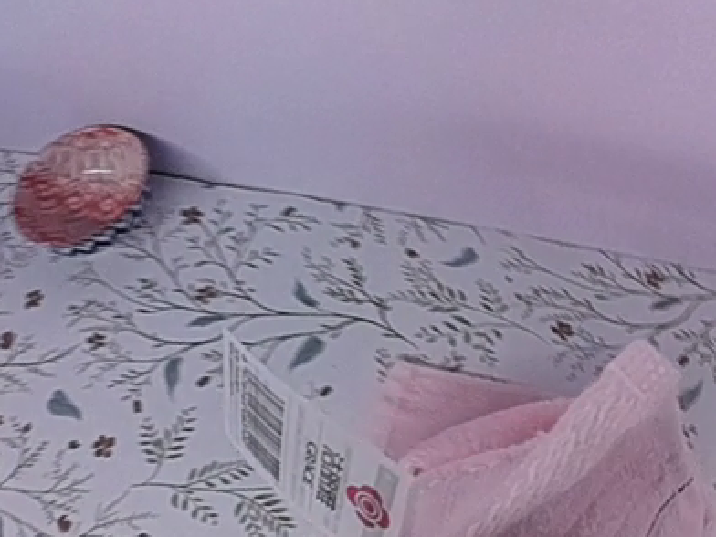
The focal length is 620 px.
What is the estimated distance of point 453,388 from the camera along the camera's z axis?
1.328ft

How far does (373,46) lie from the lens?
0.361 meters

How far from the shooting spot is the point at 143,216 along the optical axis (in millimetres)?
491

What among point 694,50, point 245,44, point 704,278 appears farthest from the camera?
point 704,278

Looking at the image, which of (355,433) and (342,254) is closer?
(355,433)

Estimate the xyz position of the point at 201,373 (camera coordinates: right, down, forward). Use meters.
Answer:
(-0.108, 0.072, 0.417)

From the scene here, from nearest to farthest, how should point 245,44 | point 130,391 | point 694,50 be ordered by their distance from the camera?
1. point 694,50
2. point 245,44
3. point 130,391

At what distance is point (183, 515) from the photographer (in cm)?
36.4

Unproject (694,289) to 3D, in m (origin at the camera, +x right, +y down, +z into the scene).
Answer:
(0.263, 0.017, 0.438)

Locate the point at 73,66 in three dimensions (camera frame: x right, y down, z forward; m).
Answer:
(-0.222, -0.153, 0.430)

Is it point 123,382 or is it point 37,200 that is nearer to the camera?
point 123,382

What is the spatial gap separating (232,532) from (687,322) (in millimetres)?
355

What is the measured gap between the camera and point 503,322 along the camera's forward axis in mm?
430

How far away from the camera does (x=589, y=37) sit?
0.315 m

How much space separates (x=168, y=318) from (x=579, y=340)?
0.296 meters

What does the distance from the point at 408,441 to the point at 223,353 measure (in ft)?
0.459

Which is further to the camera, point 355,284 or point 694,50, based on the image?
point 355,284

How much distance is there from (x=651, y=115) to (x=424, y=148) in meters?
0.155

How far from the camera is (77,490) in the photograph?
0.372m

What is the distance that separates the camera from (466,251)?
0.463 metres

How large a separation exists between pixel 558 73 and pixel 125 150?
0.334m

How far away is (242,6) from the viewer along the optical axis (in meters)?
0.358

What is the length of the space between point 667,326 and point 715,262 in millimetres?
73
